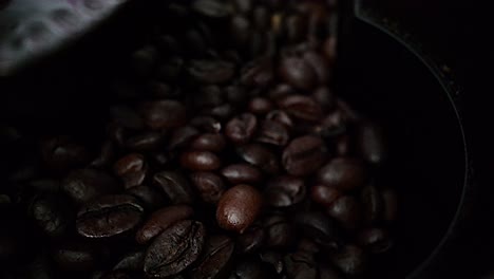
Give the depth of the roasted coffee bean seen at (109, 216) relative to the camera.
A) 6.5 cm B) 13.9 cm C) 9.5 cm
B)
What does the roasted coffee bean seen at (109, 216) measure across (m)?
0.007 m
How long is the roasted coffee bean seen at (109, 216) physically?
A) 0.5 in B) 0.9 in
A)
